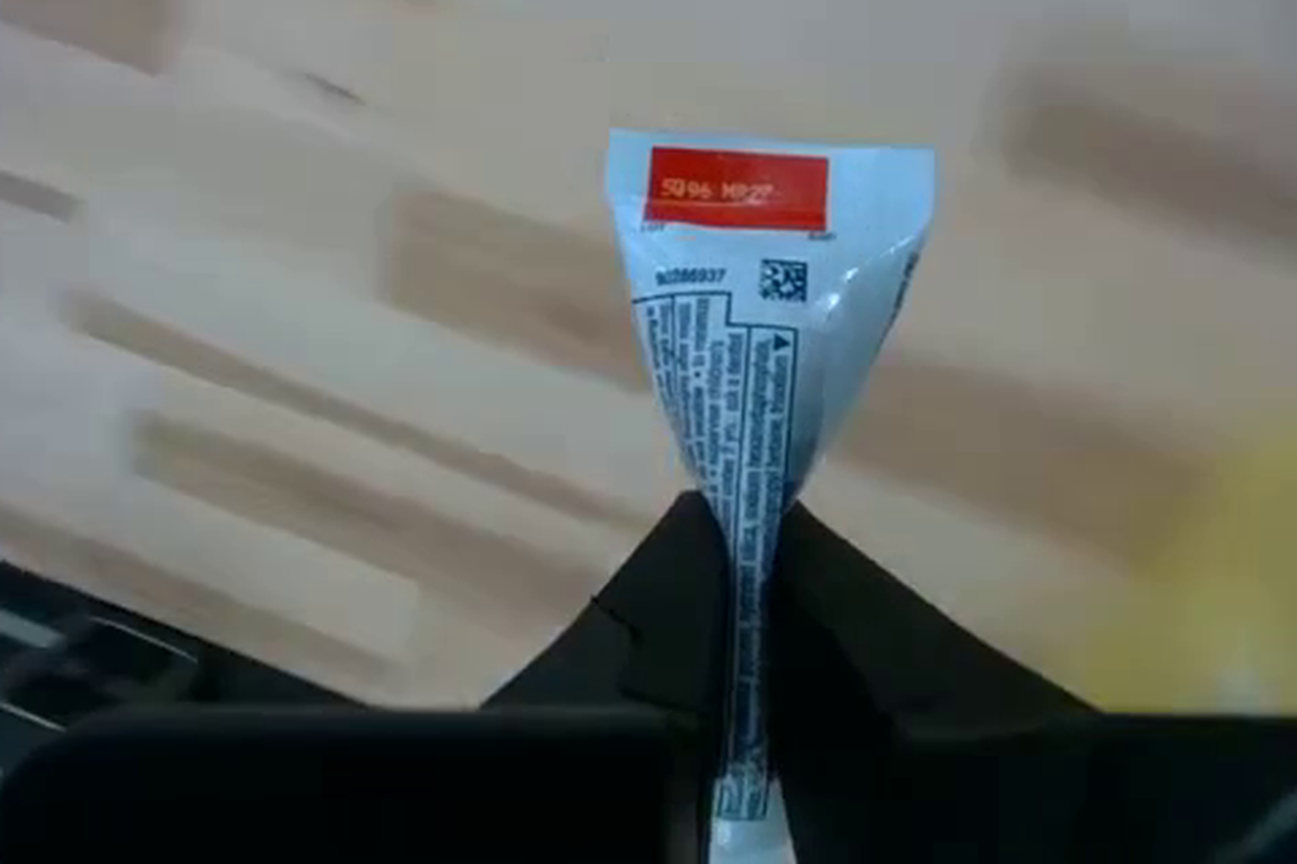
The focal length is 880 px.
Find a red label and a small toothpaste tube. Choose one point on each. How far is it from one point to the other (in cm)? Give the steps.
Red label: at (716, 188), depth: about 9.1 cm
Small toothpaste tube: at (770, 228), depth: about 9.0 cm
Difference in the image plane: about 0.7 cm
Depth difference = 9.1 - 9.0 = 0.1 cm
Distance = sqrt(difference in the image plane^2 + depth difference^2) = sqrt(0.7^2 + 0.1^2) = 0.7 cm
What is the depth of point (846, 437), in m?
0.24
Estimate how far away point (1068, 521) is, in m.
0.24
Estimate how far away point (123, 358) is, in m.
0.28
